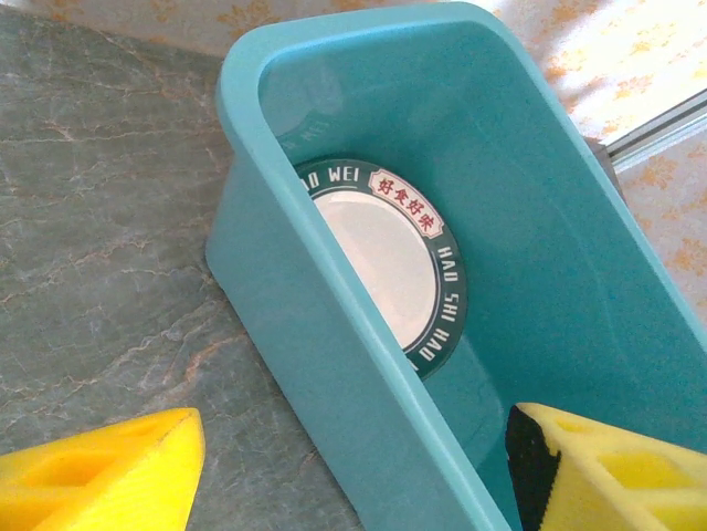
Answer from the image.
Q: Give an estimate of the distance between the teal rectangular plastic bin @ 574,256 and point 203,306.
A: The distance is about 0.272m.
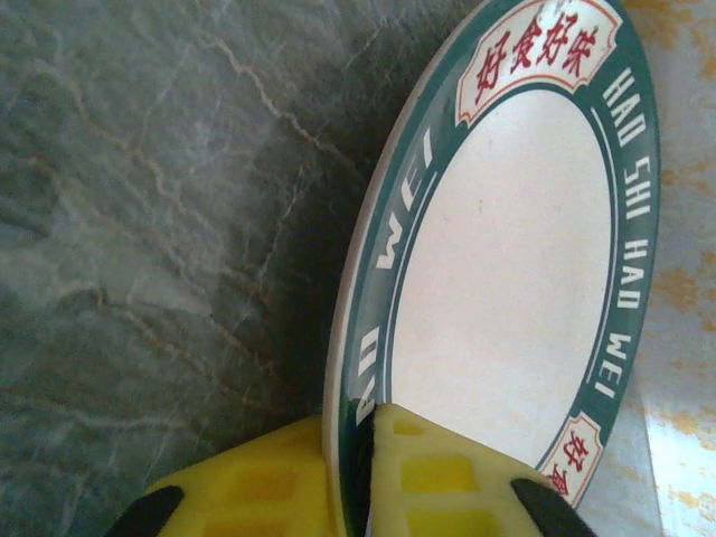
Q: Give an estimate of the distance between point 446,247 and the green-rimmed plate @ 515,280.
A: The distance is about 0.037m.
